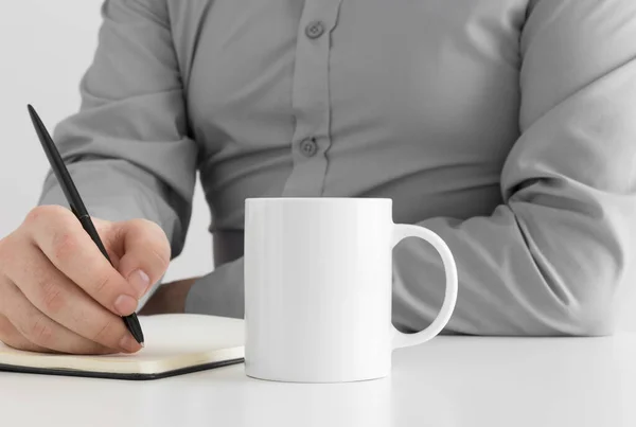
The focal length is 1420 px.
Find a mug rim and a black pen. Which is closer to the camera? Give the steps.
Mug rim: at (319, 199), depth ≈ 74.4 cm
Black pen: at (76, 205), depth ≈ 82.4 cm
Comparison: 74.4 < 82.4
Answer: mug rim
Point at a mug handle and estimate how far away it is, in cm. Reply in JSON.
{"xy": [449, 285], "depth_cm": 78.1}
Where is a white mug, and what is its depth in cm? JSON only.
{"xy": [327, 289], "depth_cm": 74.8}
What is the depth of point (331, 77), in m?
1.18
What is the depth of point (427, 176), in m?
1.17
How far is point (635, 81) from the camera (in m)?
1.06
